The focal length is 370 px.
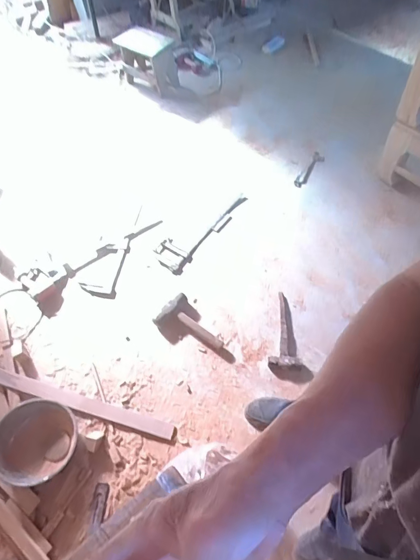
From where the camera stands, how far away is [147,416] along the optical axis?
136.7 centimetres

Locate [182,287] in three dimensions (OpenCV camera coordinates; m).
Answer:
(-0.122, 0.032, 1.652)

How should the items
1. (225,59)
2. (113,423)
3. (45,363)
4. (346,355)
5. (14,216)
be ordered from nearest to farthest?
(346,355)
(113,423)
(45,363)
(14,216)
(225,59)

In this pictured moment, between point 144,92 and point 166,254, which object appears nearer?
point 166,254

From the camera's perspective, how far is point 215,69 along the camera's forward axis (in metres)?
2.409

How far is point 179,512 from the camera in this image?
0.236m

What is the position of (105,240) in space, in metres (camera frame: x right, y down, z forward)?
(-0.509, -0.194, 1.804)

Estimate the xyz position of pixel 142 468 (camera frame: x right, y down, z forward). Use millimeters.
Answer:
(-233, 651, 1282)

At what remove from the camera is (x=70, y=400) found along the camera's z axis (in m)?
1.386

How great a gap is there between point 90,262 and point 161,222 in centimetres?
38.9

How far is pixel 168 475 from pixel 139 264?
3.952 ft

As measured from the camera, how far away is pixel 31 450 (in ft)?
4.229

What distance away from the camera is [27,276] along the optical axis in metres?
1.698

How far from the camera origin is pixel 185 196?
197.3 centimetres

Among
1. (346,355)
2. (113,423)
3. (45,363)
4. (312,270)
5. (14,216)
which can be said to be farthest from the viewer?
(14,216)

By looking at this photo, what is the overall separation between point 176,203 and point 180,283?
494 millimetres

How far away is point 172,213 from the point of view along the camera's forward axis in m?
1.865

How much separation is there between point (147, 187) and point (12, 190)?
0.821 m

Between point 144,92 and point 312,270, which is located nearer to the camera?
point 312,270

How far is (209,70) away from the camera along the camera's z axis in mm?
2411

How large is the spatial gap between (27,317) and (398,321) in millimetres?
1596

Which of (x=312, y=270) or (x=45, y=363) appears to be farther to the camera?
(x=312, y=270)

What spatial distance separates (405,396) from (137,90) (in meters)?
2.567
